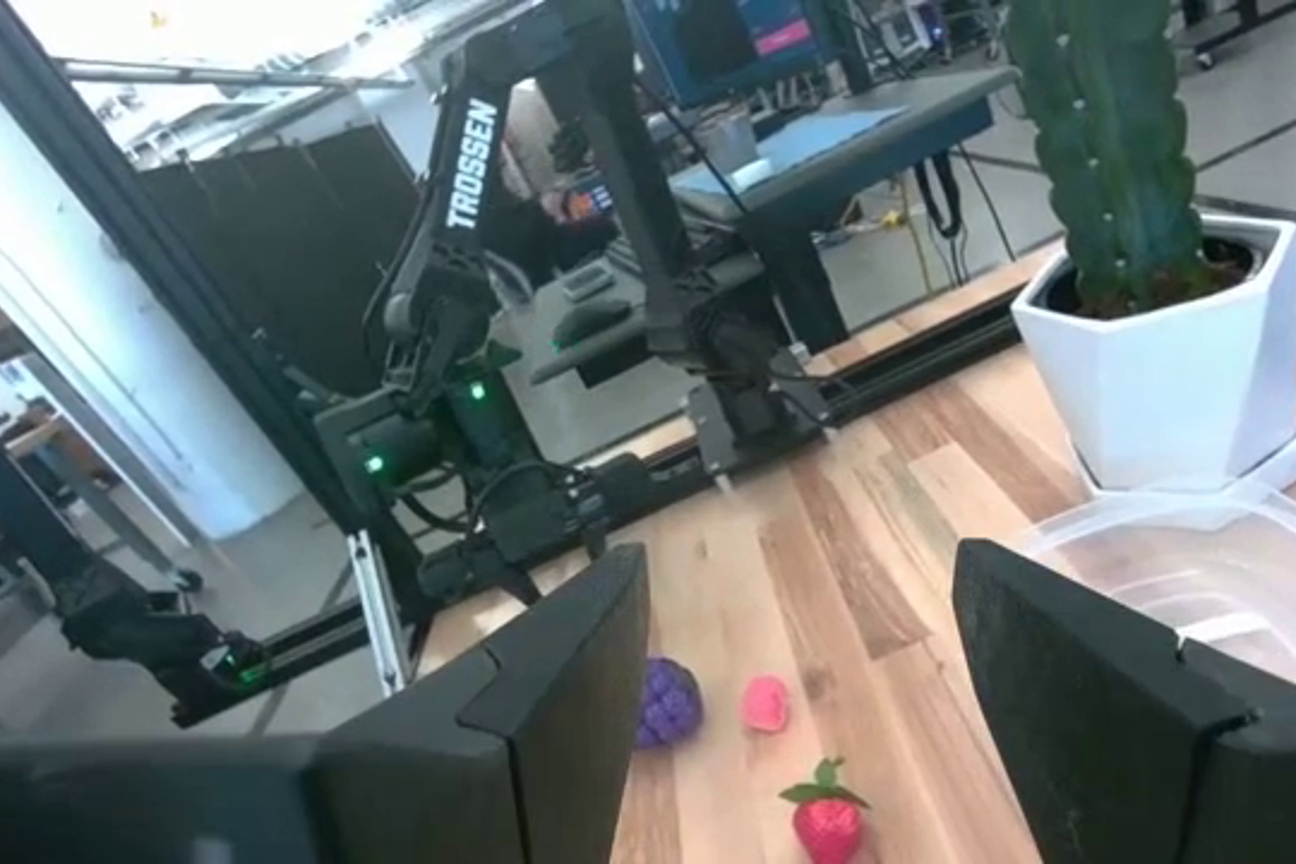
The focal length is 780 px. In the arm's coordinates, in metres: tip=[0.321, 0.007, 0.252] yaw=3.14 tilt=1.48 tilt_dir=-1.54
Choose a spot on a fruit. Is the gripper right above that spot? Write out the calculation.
Fruit: at (826, 819)
Spot straight below the gripper: below the image
Error right in the image ≈ -0.060 m
Error up in the image ≈ 0.153 m
Image right, in the arm's axes = (cos(yaw), sin(yaw)) = (cos(3.14), sin(3.14)) = (-1.000, 0.002)
Image up, in the arm's axes = (-sin(yaw), cos(yaw)) = (-0.002, -1.000)
Move = error right × image right + error up × image up = -0.060 × (-1.000, 0.002) + 0.153 × (-0.002, -1.000) = (0.060, -0.153) m
Target = tip + move = (0.321, 0.007) + (0.060, -0.153) = (0.381, -0.146) m
Length of the move = √(0.060² + (-0.153)²) = 0.164 m
Lined up (within 0.02 m)? 0.164 ≥ 0.02, so no
